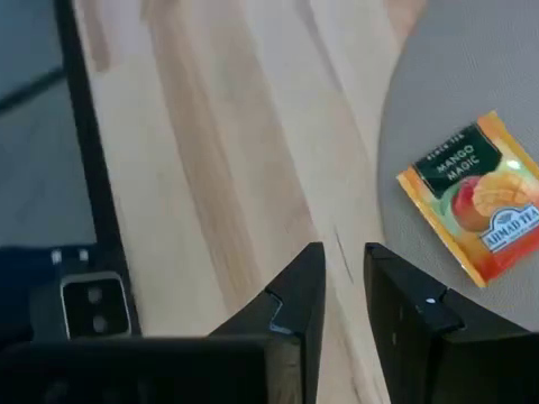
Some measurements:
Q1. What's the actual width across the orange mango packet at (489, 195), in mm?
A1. 64 mm

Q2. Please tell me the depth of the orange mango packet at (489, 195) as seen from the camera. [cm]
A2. 19.8 cm

